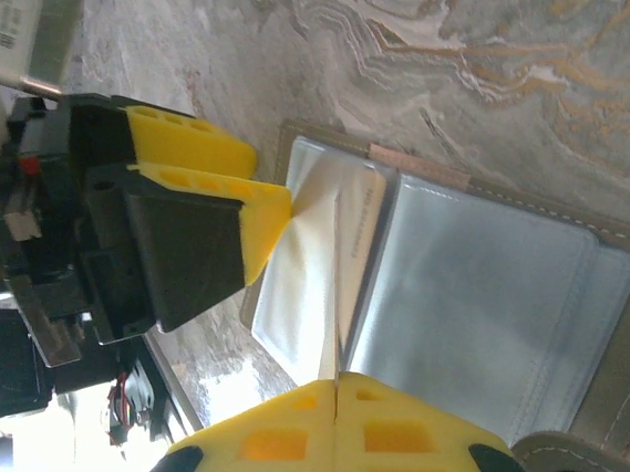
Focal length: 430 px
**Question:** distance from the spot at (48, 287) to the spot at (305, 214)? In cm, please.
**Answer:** 9.6 centimetres.

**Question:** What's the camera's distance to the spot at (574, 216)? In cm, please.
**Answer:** 10.5 centimetres.

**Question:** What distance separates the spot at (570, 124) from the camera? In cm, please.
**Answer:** 10.4 centimetres.

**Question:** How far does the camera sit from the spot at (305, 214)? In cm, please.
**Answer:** 18.5 centimetres.

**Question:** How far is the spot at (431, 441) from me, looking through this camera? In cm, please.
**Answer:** 6.5 centimetres.

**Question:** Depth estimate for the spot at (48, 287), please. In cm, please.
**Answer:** 13.5 centimetres.

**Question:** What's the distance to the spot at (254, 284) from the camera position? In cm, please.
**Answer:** 22.5 centimetres.

